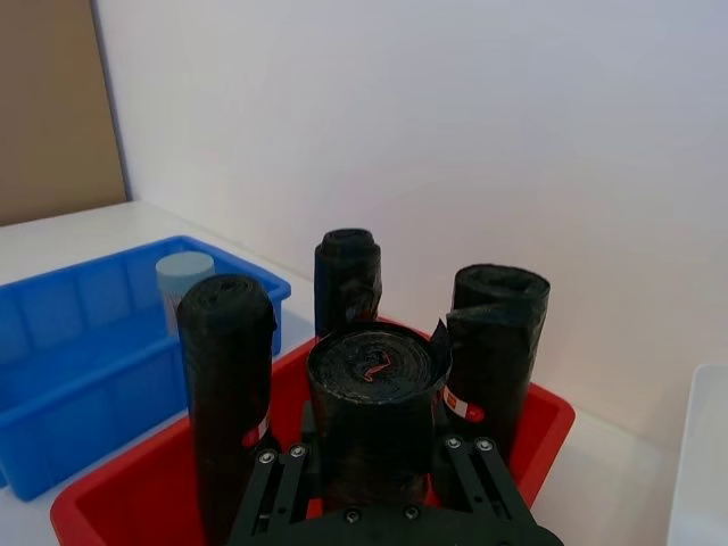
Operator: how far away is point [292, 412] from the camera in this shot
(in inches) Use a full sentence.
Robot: Point [292, 412] has a depth from the camera of 12.6 inches.
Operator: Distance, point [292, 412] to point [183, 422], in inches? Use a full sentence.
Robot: A string stretched from point [292, 412] to point [183, 422] would measure 3.4 inches.
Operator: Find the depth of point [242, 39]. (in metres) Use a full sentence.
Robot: Point [242, 39] sits 0.500 metres from the camera.
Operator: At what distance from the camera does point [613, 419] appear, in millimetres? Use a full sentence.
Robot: The range from the camera to point [613, 419] is 363 millimetres.
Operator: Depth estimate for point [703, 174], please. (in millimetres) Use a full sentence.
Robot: Point [703, 174] sits 276 millimetres from the camera.
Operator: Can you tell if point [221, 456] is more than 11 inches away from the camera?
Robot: no
